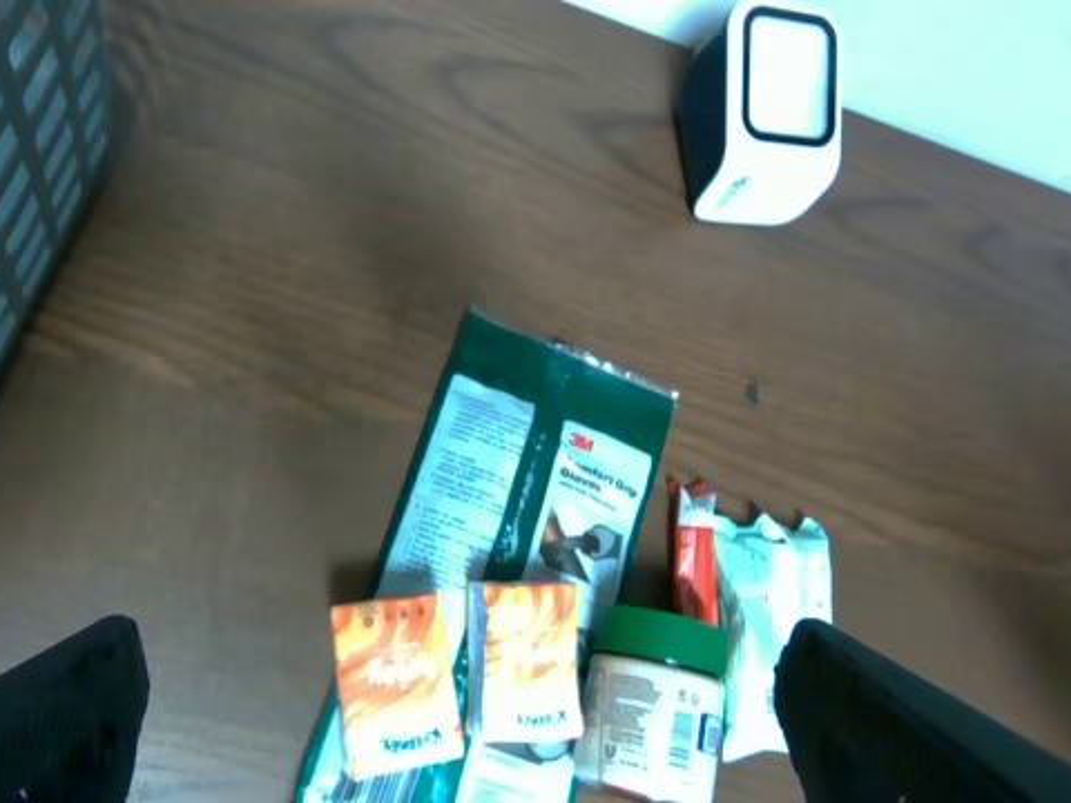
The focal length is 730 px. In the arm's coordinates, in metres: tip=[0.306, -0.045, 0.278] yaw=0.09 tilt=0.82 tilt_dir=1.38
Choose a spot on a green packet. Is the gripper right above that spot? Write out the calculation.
Green packet: at (527, 487)
Going straight down, the gripper lands at: (287, 647)
Gap right in the picture ≈ 0.123 m
Gap up in the picture ≈ 0.086 m
Picture right, in the arm's axes = (cos(yaw), sin(yaw)) = (cos(0.09), sin(0.09)) = (0.996, 0.090)
Picture up, in the arm's axes = (-sin(yaw), cos(yaw)) = (-0.090, 0.996)
Move = gap right * picture right + gap up * picture up = 0.123 * (0.996, 0.090) + 0.086 * (-0.090, 0.996) = (0.115, 0.097) m
Goal = tip + move = (0.306, -0.045) + (0.115, 0.097) = (0.421, 0.052) m
Distance to move = sqrt(0.115^2 + 0.097^2) = 0.150 m
Lined up (within 0.02 m)? 0.150 >= 0.02, so no
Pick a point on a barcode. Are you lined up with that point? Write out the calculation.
Barcode: at (681, 743)
Going straight down, the gripper lands at: (287, 647)
Gap right in the picture ≈ 0.174 m
Gap up in the picture ≈ -0.041 m
Picture right, in the arm's axes = (cos(yaw), sin(yaw)) = (cos(0.09), sin(0.09)) = (0.996, 0.090)
Picture up, in the arm's axes = (-sin(yaw), cos(yaw)) = (-0.090, 0.996)
Move = gap right * picture right + gap up * picture up = 0.174 * (0.996, 0.090) + (-0.041) * (-0.090, 0.996) = (0.177, -0.025) m
Goal = tip + move = (0.306, -0.045) + (0.177, -0.025) = (0.483, -0.070) m
Distance to move = sqrt(0.177^2 + (-0.025)^2) = 0.179 m
Lined up (within 0.02 m)? 0.179 >= 0.02, so no
